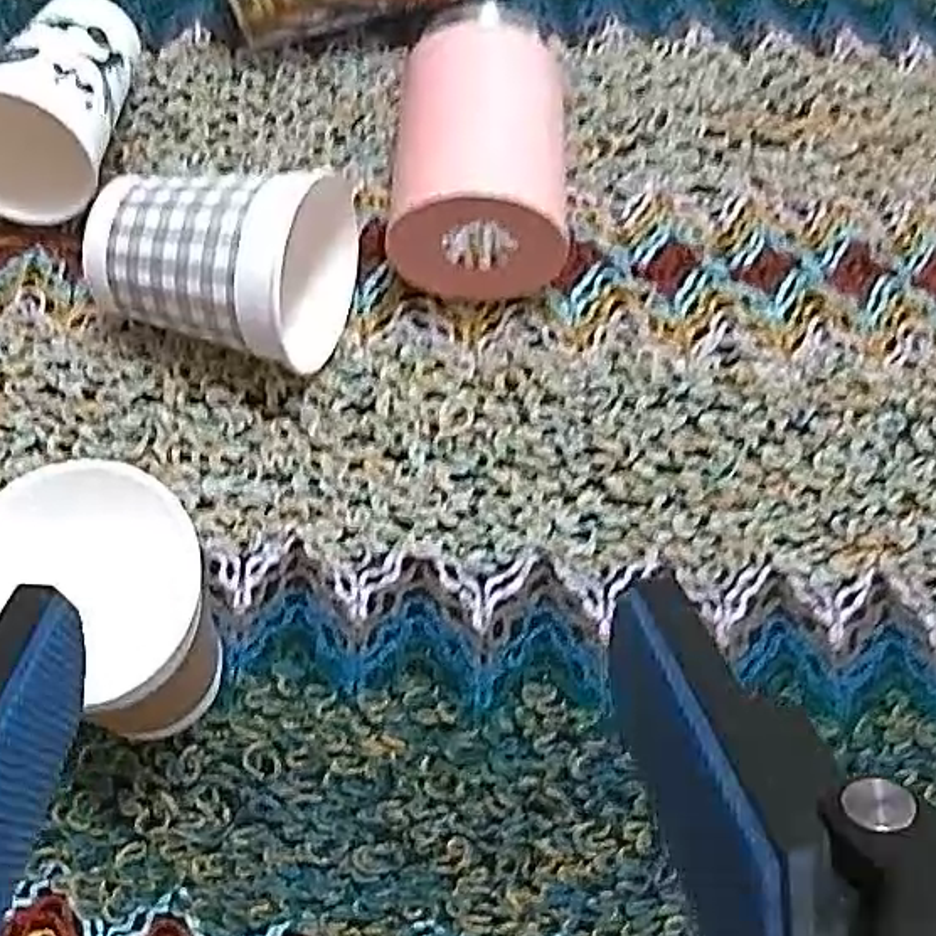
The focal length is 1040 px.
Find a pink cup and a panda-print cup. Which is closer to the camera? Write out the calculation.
Pink cup: pixel (480, 157), depth ≈ 35.1 cm
Panda-print cup: pixel (21, 135), depth ≈ 39.4 cm
Depths: 35.1 < 39.4
Closer to the camera: pink cup
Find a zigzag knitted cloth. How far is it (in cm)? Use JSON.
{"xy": [377, 909], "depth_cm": 28.7}
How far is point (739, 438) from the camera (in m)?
0.354
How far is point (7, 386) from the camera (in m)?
0.396
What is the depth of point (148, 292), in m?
0.362
